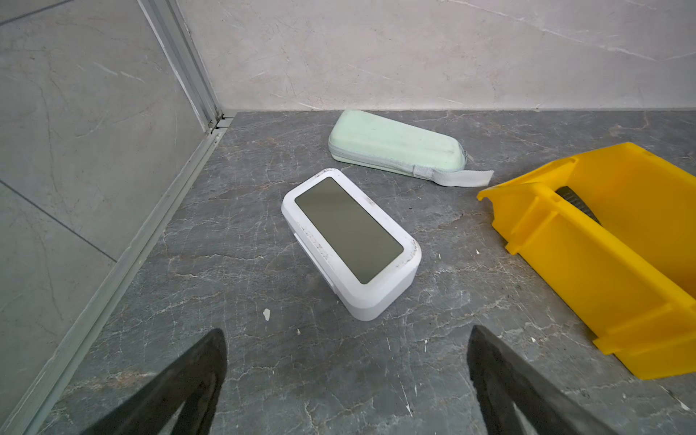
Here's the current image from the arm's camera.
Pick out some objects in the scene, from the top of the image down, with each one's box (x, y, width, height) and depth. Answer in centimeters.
mint green case: [328, 110, 165, 77]; 31.6 cm
white digital clock: [281, 168, 140, 153]; 20.1 cm
black ridged object: [555, 186, 46, 39]; 27.2 cm

